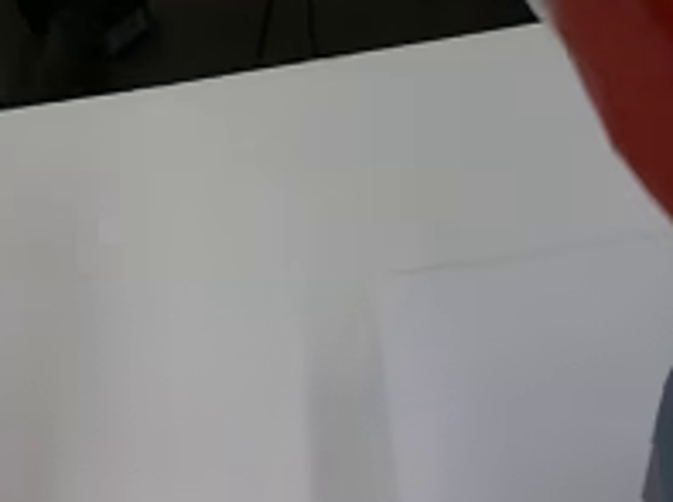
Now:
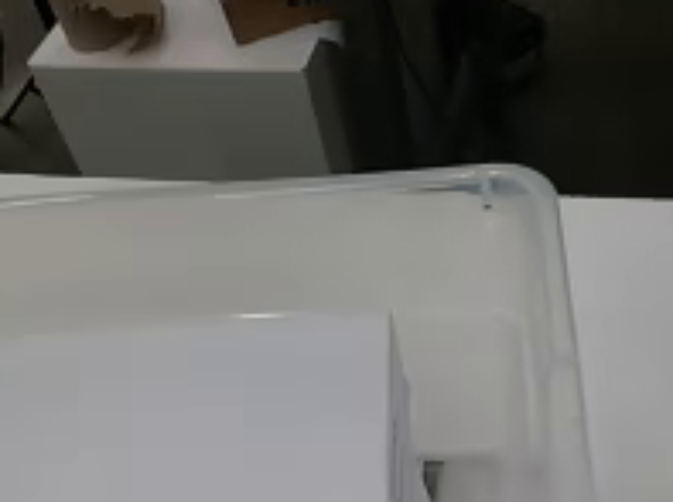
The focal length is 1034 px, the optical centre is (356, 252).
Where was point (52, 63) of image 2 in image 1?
out of view
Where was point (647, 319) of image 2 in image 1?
[42, 236]
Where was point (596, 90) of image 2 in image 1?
[207, 41]
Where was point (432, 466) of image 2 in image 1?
out of view
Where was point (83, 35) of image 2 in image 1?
out of view
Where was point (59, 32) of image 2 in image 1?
out of view
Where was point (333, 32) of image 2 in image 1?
out of view
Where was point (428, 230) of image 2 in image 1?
out of view
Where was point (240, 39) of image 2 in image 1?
out of view
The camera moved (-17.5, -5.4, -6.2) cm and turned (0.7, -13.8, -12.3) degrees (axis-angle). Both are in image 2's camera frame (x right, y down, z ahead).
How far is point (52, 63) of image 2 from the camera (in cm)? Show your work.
Same point in image 1: out of view, so can't triangulate
Depth by eye ≈ 134.2 cm
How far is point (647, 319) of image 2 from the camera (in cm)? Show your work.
Same point in image 1: (42, 236)
Lens distortion: small
Without the rotation = (42, 236) rotated by (-0.7, 13.8, 12.3) degrees = (307, 211)
Disparity in x = 307 − 647 = -340 px
Pixels from centre = 307 − 356 = -49 px
Depth = (focal length × move right − pixels from centre × move ahead) / disparity = (1034 × (-17.5) − (-49) × (-6.2)) / (-340) = (-18095 − 303.8) / (-340) = -18398.8 / (-340) = 54.1 cm
